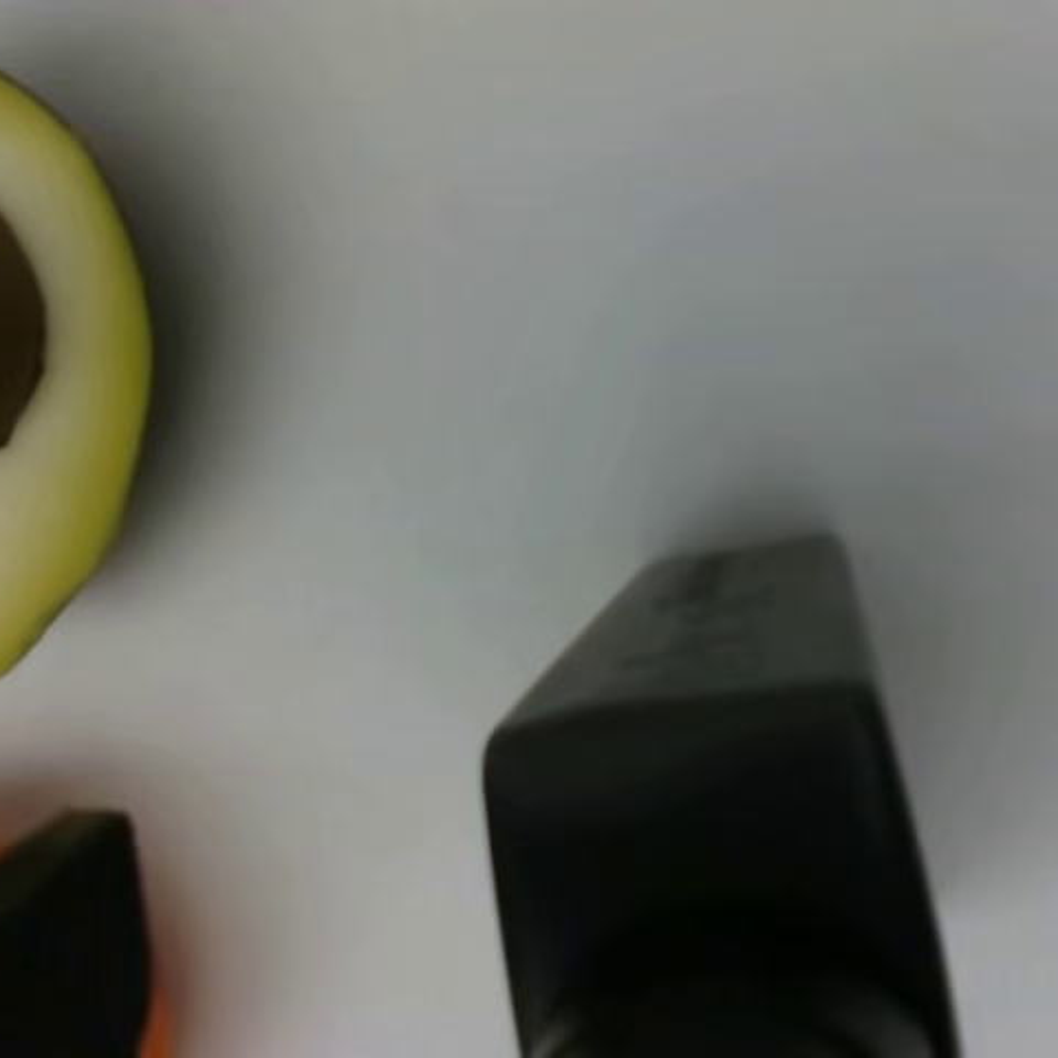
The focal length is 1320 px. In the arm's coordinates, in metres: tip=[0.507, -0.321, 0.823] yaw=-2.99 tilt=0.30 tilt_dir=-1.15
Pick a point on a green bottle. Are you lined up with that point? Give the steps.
Green bottle: at (704, 794)
Where the gripper would land: (685, 881)
Error right in the picture ≈ 0.002 m
Error up in the picture ≈ 0.014 m
Picture right, in the arm's axes = (cos(yaw), sin(yaw)) = (cos(-2.99), sin(-2.99)) = (-0.989, -0.151)
Picture up, in the arm's axes = (-sin(yaw), cos(yaw)) = (0.151, -0.989)
Move = error right · picture right + error up · picture up = 0.002 · (-0.989, -0.151) + 0.014 · (0.151, -0.989) = (0.000, -0.014) m
Goal = tip + move = (0.507, -0.321) + (0.000, -0.014) = (0.507, -0.335) m
Distance to move = √(0.000² + (-0.014)²) = 0.014 m
Lined up (within 0.02 m)? 0.014 < 0.02, so yes
